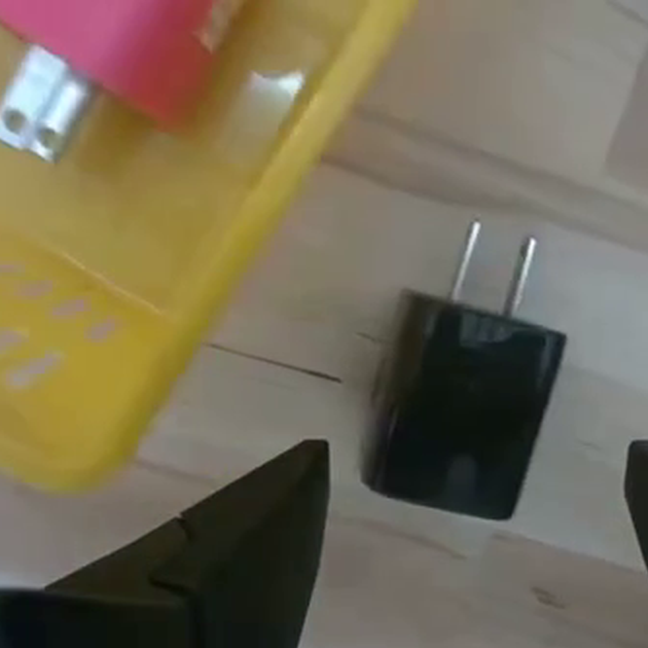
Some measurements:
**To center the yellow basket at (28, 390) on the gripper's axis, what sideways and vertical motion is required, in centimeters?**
Left 6.9 cm, up 1.8 cm

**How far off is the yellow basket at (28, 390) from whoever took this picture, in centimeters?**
9.3 cm

